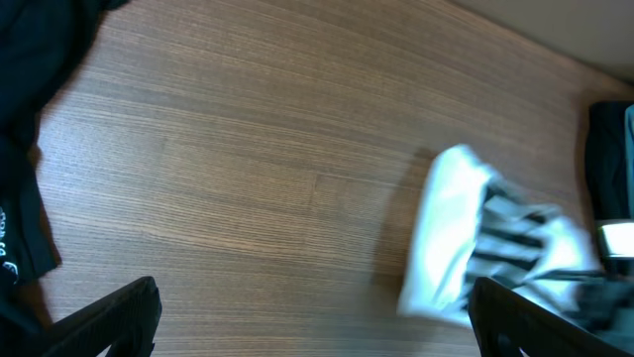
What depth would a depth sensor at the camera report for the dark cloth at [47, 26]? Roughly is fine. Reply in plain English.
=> I'd estimate 28 cm.
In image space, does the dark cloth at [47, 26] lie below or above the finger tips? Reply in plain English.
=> The dark cloth at [47, 26] appears above the finger tips in the photo.
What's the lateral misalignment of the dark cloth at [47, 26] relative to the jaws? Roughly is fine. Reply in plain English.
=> About 23 cm to the left, I think.
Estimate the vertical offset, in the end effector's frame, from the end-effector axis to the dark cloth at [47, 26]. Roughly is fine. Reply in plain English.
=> Jog 7 cm up.
